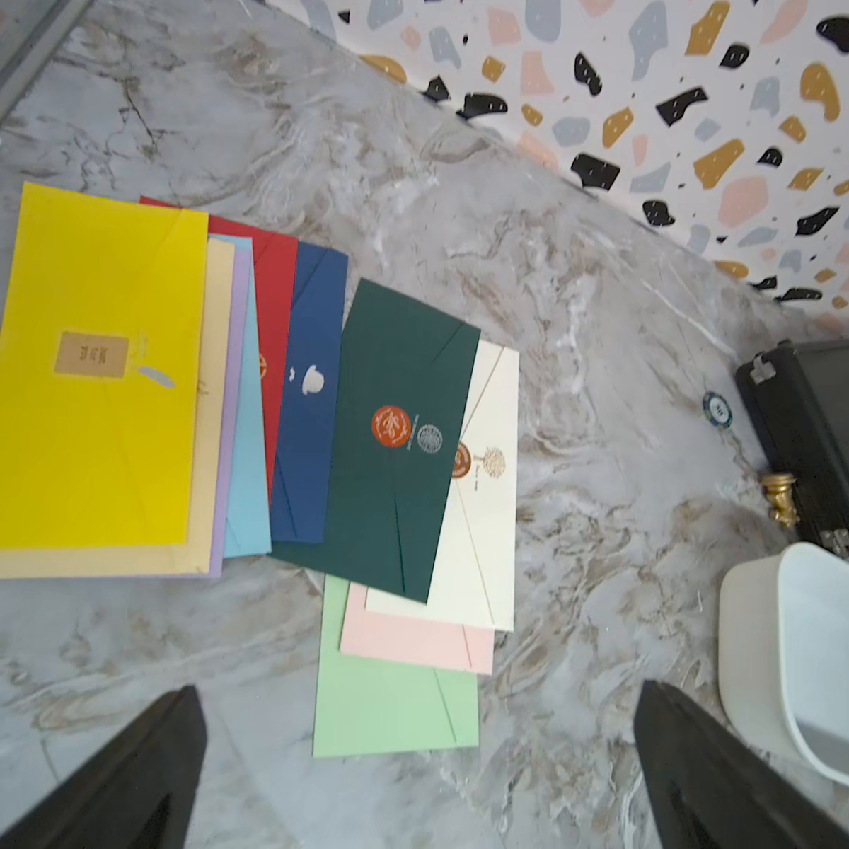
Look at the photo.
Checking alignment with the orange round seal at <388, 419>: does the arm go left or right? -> left
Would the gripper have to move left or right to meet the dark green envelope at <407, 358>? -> left
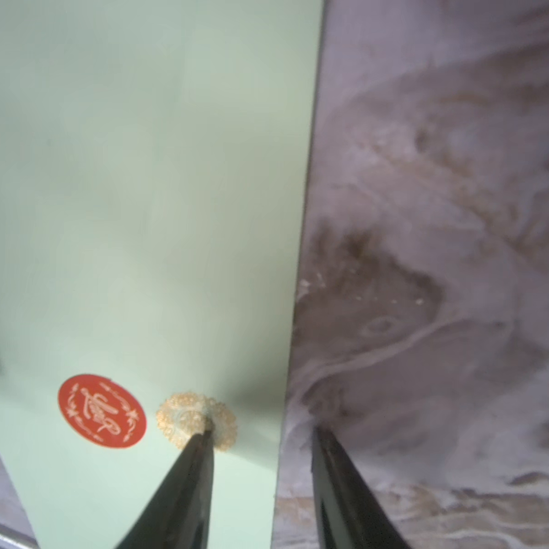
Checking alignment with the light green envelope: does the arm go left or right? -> left
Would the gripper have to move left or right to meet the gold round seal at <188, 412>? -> left
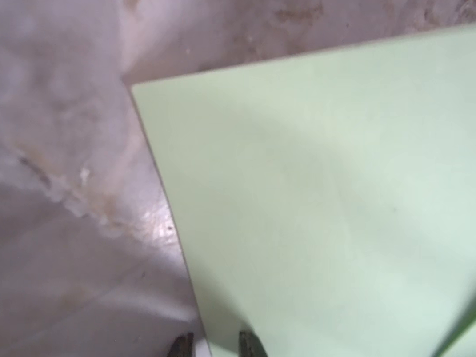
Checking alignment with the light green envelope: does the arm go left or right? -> right
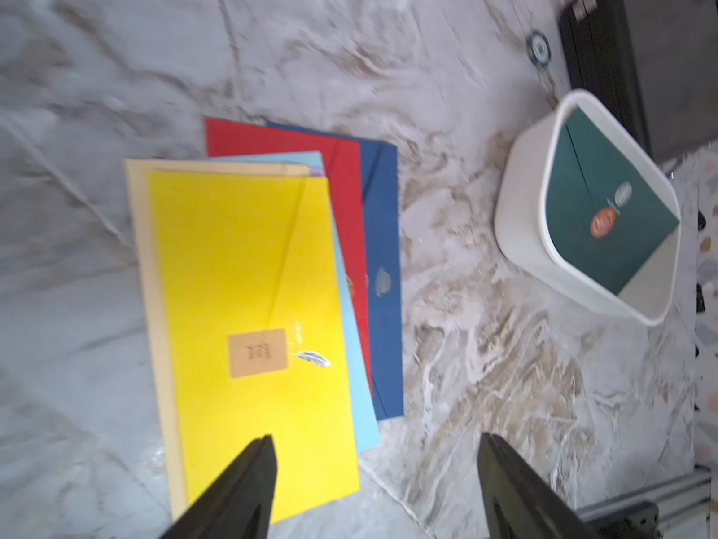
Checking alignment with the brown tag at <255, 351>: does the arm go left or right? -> left
